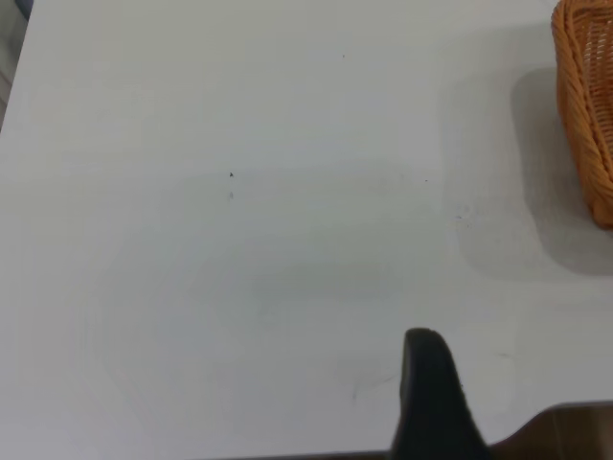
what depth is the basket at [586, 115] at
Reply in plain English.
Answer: Maybe 40.9cm.
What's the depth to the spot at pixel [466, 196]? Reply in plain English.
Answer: About 47.0cm from the camera.
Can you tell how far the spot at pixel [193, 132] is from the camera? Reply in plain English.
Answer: About 51.7cm.
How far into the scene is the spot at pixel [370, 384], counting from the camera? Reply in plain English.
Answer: It's about 39.5cm away.
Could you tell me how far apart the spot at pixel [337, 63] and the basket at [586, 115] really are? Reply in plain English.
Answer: approx 23.3cm
